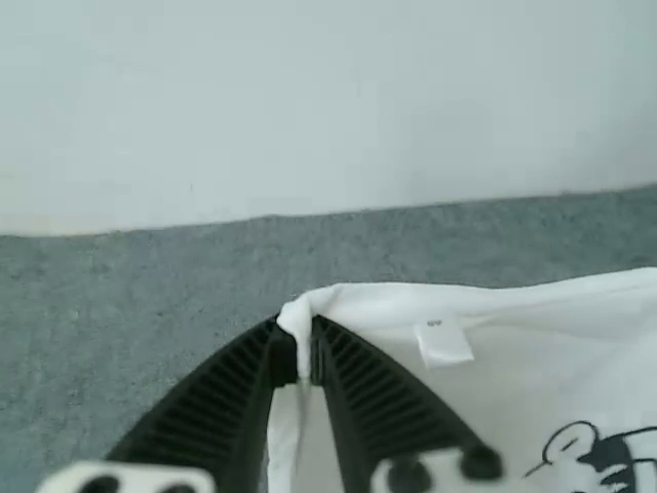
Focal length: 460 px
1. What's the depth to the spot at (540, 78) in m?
It's about 0.412 meters away.
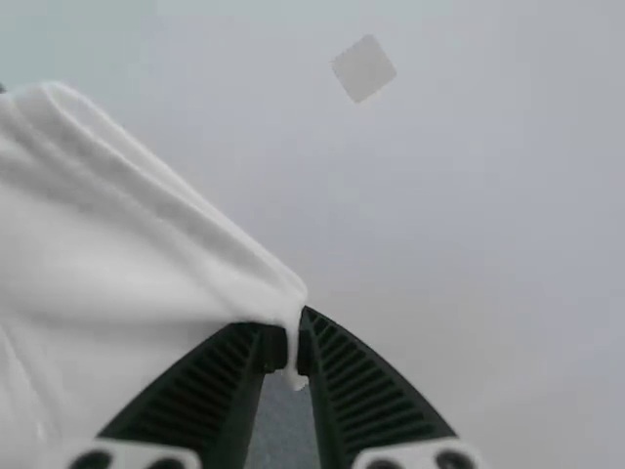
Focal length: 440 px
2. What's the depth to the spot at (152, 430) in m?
It's about 0.080 meters away.
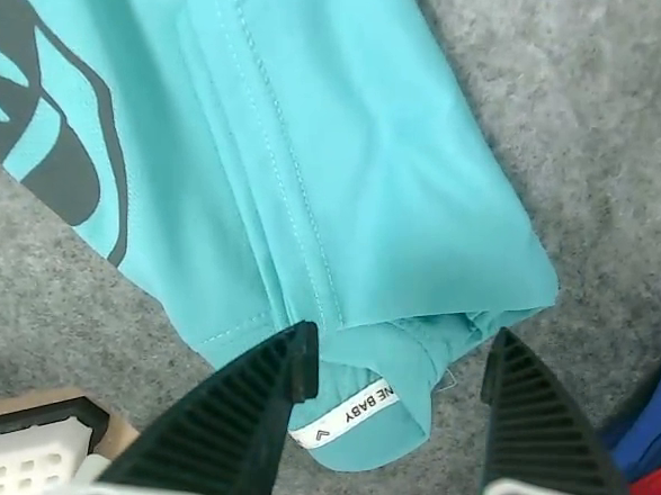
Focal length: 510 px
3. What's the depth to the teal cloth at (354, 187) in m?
It's about 0.173 meters away.
